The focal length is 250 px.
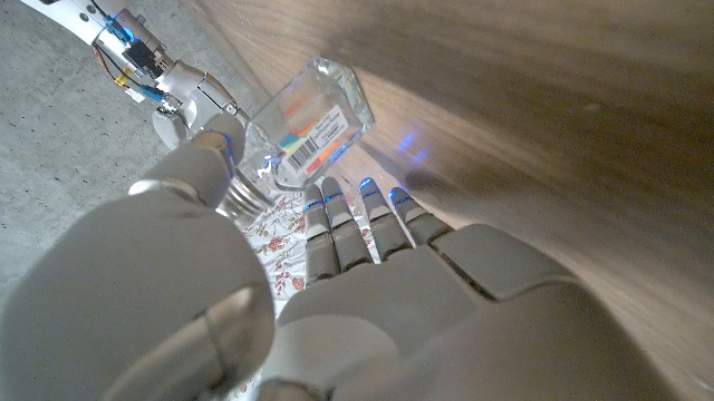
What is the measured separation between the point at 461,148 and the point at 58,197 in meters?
1.130

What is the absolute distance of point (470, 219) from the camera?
14.5cm

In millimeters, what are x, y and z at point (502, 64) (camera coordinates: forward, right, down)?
(62, 38, -33)

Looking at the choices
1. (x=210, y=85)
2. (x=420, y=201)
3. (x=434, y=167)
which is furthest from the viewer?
(x=210, y=85)

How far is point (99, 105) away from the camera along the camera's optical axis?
69.3cm

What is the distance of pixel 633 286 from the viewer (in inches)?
3.11

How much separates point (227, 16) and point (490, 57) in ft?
1.159

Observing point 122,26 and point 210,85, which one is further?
point 210,85

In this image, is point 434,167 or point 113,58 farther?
point 113,58

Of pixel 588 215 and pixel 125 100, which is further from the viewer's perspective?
pixel 125 100

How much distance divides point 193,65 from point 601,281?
39.37 inches

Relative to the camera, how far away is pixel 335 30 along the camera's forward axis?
4.64 inches

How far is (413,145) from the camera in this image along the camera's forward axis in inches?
5.35

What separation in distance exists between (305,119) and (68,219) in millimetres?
1109

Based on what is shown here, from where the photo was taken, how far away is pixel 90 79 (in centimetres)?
65.8

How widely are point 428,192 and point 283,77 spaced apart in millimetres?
214

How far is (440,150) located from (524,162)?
0.042 metres

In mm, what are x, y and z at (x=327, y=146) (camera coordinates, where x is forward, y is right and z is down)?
(135, -13, -30)

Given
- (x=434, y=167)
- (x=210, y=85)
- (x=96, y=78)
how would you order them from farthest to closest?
(x=96, y=78)
(x=210, y=85)
(x=434, y=167)

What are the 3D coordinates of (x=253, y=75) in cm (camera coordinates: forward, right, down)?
(48.3, -18.9, -23.3)

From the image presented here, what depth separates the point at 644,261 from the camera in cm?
6.9

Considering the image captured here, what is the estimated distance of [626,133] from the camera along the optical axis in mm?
51

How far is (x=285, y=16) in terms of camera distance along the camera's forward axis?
0.511ft
